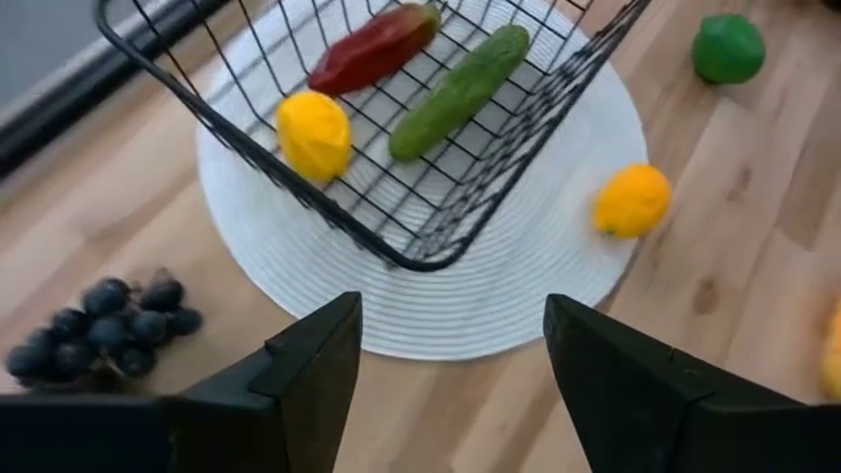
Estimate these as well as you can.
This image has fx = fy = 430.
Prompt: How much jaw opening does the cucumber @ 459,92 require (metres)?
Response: 0.037

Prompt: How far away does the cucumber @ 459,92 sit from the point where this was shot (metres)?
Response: 0.327

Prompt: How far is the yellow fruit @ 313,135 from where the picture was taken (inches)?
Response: 11.5

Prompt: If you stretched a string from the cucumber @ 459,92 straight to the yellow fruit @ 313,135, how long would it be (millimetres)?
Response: 116

